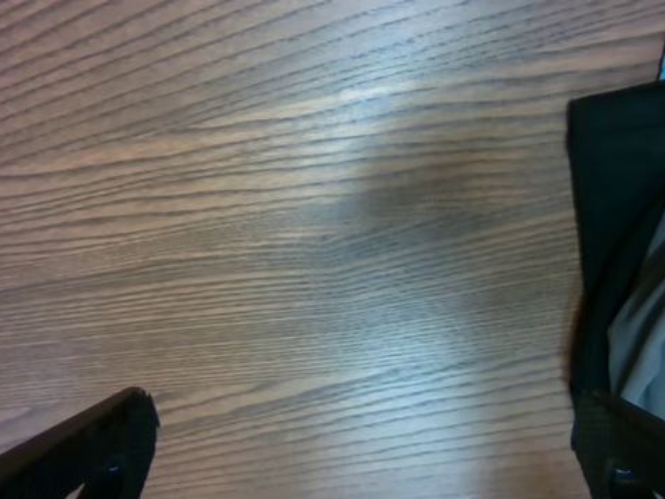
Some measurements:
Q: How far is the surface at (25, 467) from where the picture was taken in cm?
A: Roughly 6.4 cm.
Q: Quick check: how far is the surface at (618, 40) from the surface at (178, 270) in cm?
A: roughly 26.4 cm
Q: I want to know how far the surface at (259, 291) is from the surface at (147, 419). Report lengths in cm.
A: Just about 17.9 cm.
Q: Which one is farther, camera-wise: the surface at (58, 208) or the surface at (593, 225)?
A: That would be the surface at (58, 208).
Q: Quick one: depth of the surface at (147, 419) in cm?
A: Depth: 9.6 cm.
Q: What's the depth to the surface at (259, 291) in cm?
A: About 27.4 cm.
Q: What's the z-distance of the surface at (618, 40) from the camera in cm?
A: 19.6 cm from the camera.
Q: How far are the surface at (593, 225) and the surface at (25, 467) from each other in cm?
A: About 23.5 cm.
